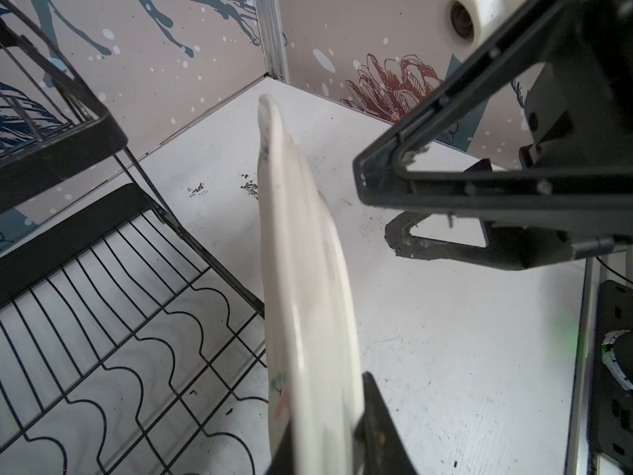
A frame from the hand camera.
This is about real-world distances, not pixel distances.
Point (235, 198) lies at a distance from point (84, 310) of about 23 cm.
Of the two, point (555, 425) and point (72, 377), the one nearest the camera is point (555, 425).
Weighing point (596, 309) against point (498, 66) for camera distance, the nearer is point (498, 66).
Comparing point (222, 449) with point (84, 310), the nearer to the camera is point (222, 449).
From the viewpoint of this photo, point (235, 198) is 45 cm away.
